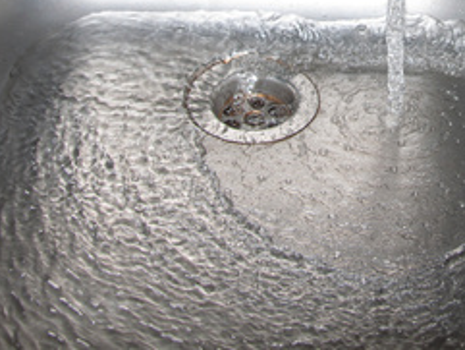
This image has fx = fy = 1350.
The drain strainer at pixel column 249, row 99 lies at a distance from the spot at column 157, row 223 of about 105 mm.
Measured from the camera, the closer of the spot at column 437, row 20 and the spot at column 157, row 223 is the spot at column 157, row 223.
The camera is separated from the drain strainer by 723 mm.
